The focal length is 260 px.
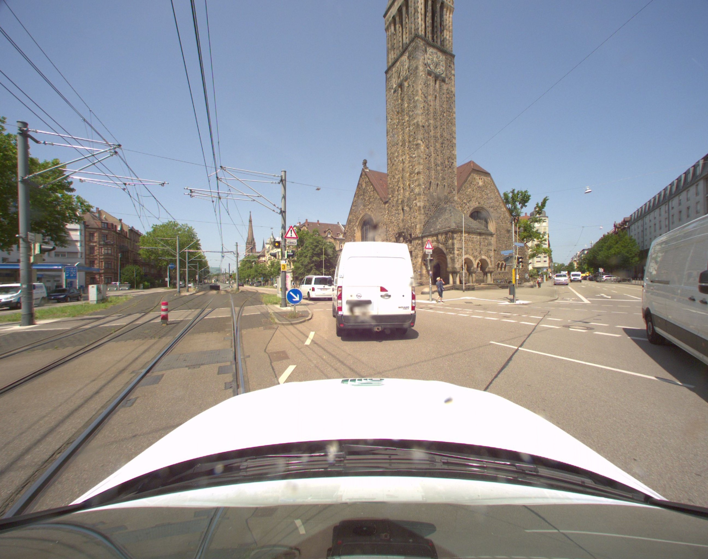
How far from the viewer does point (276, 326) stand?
8719 mm

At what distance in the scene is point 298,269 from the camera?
56.3 meters

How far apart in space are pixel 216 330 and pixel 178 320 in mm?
3111

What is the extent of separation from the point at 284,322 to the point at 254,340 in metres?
2.42

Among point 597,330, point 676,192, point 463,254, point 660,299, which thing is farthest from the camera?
point 676,192

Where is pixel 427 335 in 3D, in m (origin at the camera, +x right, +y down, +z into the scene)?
(1.85, 1.52, 7.14)

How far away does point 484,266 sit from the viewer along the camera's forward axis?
107 feet

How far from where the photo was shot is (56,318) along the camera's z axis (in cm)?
1145

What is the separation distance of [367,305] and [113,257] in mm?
92927

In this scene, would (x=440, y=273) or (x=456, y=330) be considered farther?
(x=440, y=273)

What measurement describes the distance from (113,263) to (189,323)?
86179 millimetres

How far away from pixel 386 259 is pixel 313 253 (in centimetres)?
4861

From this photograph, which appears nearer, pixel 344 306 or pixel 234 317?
pixel 344 306

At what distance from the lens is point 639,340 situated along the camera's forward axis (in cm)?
649

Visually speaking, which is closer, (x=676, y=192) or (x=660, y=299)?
(x=660, y=299)

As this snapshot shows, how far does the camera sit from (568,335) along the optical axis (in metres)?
7.11

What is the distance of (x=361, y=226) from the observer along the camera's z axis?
48.4 metres

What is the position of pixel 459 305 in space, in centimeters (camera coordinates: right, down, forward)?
(620, 170, 1641)

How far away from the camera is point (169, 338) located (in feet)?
23.4

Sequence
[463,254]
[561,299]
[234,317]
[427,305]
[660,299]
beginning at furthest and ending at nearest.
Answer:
1. [463,254]
2. [561,299]
3. [427,305]
4. [234,317]
5. [660,299]

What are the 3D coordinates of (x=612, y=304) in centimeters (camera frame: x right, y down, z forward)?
(1539, 157, 1606)

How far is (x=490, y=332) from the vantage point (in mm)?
7665

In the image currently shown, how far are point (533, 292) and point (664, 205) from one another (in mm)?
55587
